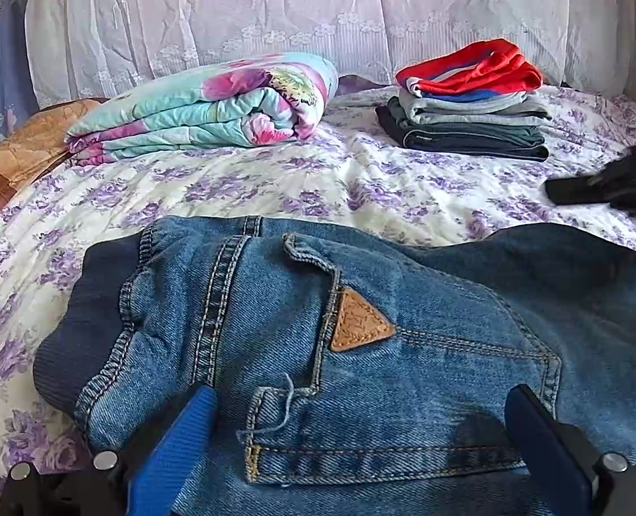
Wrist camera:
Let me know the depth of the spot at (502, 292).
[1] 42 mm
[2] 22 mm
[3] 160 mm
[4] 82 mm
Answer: 3
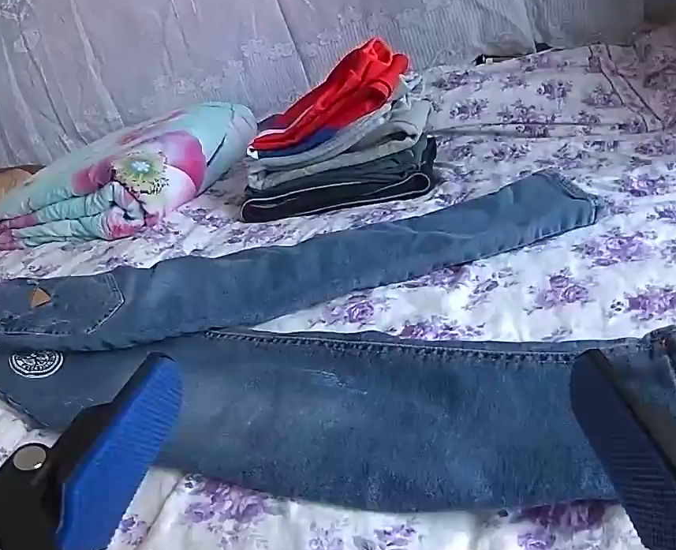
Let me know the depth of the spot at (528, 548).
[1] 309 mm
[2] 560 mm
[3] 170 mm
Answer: 3
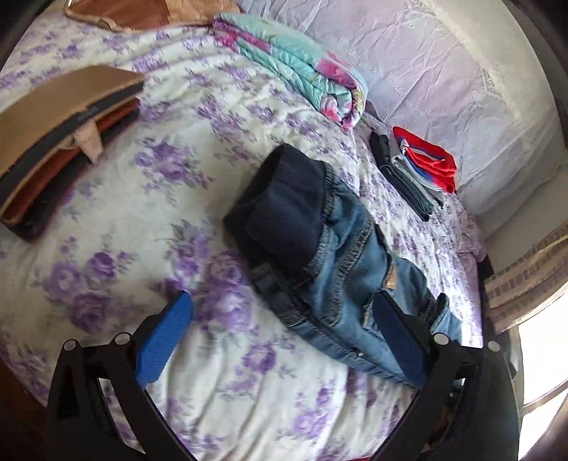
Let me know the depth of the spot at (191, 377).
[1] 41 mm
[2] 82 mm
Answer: 2
